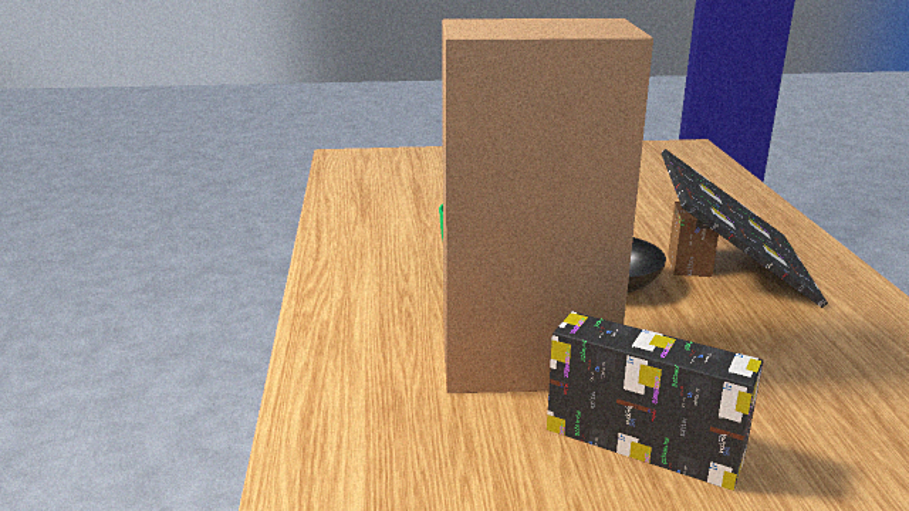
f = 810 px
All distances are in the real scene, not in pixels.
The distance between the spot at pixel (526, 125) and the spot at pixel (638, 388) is 18 centimeters.
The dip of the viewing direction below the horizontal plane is 25°.
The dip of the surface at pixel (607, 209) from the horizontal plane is 90°.
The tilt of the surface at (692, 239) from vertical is 0°.
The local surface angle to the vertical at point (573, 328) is 89°.
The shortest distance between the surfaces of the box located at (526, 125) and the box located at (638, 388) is 2 centimeters.
